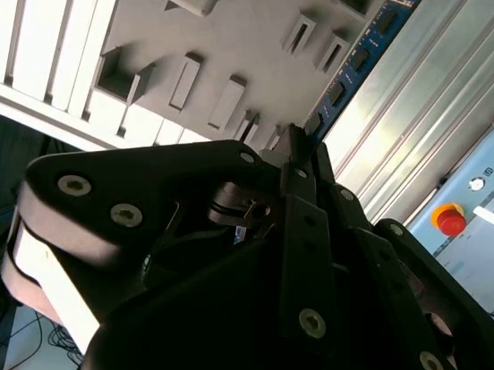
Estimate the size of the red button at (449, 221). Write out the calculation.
Actual span ≈ 3.0 cm
Edge pixels: (441, 213), (461, 232)
Apparent span = √((461 - 441)² + (232 - 213)²) = 28 px
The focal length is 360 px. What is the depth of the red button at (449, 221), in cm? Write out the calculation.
Depth = focal length · actual span / apparent span = 360 · 3.0 / 28 = 38.6 cm
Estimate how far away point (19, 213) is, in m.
0.075
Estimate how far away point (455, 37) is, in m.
0.340
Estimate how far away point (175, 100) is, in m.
0.356
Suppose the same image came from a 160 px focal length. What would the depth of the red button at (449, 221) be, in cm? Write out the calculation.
Depth = focal length · actual span / apparent span = 160 · 3.0 / 28 = 17.1 cm
